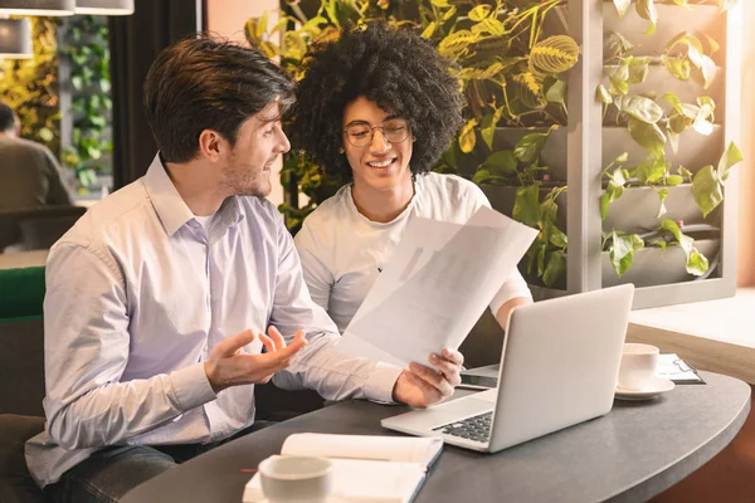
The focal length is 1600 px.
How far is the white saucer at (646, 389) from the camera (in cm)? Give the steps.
Edge pixels: (615, 396), (674, 383)
Actual span ≈ 10.0 cm
Span in pixels = √((674 − 615)² + (396 − 383)²) = 60 px
Distance from the camera = focal length × actual span ÷ span in pixels = 1600 × 10.0 ÷ 60 = 266.7 cm
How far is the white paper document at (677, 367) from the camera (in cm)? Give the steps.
Edge pixels: (657, 361), (705, 382)
Actual span ≈ 9.1 cm
Span in pixels = √((705 − 657)² + (382 − 361)²) = 52 px
Distance from the camera = focal length × actual span ÷ span in pixels = 1600 × 9.1 ÷ 52 = 280.0 cm
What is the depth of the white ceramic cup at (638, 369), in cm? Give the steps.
Edge pixels: (640, 343), (633, 390)
Actual span ≈ 7.9 cm
Span in pixels = √((640 − 633)² + (390 − 343)²) = 48 px
Distance from the camera = focal length × actual span ÷ span in pixels = 1600 × 7.9 ÷ 48 = 263.3 cm
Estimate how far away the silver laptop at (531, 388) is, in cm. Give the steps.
Edge pixels: (381, 422), (625, 338)
Actual span ≈ 39.8 cm
Span in pixels = √((625 − 381)² + (422 − 338)²) = 258 px
Distance from the camera = focal length × actual span ÷ span in pixels = 1600 × 39.8 ÷ 258 = 246.8 cm
